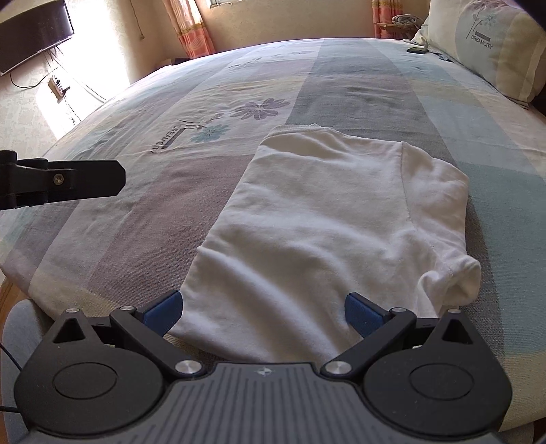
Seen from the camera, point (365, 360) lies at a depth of six centimetres.
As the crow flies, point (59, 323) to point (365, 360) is ten centimetres.
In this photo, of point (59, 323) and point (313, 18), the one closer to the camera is point (59, 323).
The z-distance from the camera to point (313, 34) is one hundred seventy-nine centimetres.
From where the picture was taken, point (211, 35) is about one hundred ninety-seven centimetres away.
